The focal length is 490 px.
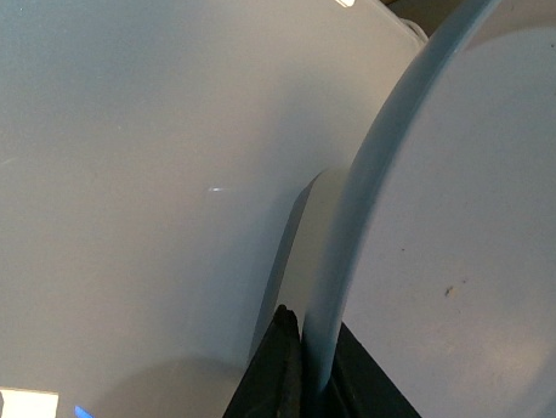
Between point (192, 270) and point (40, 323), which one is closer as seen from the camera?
point (40, 323)

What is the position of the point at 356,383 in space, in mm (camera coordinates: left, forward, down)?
(-12, 76, 28)

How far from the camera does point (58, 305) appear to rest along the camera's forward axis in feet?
1.180

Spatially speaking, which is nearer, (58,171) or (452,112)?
(452,112)

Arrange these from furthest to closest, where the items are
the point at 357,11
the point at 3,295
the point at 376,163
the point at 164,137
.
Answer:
the point at 357,11, the point at 164,137, the point at 3,295, the point at 376,163

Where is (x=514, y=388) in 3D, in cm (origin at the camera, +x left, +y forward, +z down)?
(-8.3, 17.1, 6.3)

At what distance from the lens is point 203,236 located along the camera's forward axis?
0.435m

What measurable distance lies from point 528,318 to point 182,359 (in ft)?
1.050

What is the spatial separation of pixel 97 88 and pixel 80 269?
0.472 ft

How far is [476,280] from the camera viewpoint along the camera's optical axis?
0.461 feet

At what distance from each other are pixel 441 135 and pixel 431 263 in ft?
0.109

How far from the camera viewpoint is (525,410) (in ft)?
0.583

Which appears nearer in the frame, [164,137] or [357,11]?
[164,137]

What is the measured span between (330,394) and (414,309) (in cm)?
5.9

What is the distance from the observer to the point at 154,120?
410 mm

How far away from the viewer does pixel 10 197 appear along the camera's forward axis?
342 mm

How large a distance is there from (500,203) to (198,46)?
35.8cm

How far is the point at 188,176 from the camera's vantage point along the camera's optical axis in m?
0.428

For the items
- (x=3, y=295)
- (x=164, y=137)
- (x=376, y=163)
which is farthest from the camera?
(x=164, y=137)

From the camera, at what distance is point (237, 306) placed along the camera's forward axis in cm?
45.4

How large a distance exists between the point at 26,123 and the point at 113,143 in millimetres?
66

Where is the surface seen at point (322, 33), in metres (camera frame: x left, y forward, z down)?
(-0.047, 0.528, -0.189)

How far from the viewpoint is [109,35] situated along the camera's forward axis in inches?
15.28
